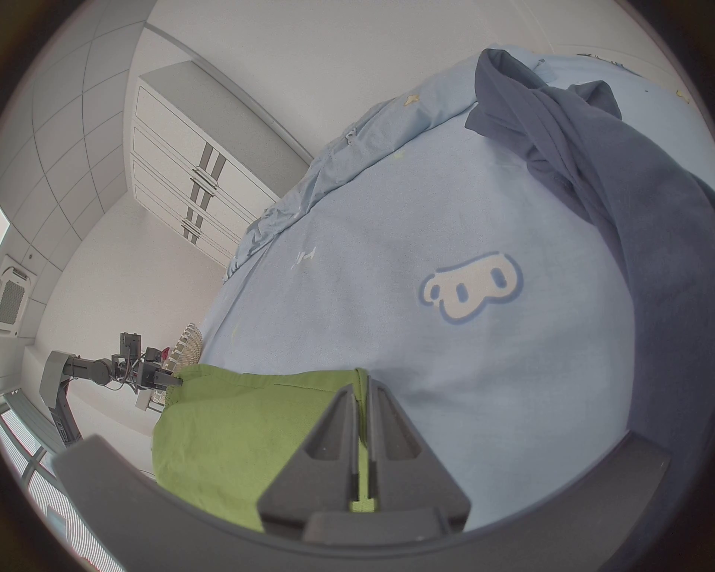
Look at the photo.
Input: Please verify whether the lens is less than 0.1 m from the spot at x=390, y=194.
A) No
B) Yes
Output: A
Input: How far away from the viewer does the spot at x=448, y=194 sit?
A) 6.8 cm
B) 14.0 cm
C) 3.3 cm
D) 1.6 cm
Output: B
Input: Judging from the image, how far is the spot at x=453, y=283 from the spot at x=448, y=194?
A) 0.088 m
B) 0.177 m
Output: A
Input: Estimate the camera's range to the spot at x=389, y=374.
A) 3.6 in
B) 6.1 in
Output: A
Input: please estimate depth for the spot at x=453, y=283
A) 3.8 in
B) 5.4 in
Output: A
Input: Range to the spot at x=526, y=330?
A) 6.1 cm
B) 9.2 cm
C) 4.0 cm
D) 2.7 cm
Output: A
